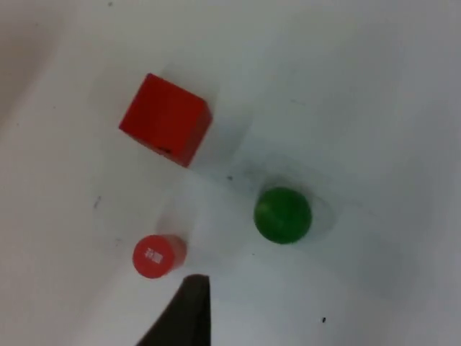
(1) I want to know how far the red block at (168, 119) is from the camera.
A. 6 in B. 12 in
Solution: B
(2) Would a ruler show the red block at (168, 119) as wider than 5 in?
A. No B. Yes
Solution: A
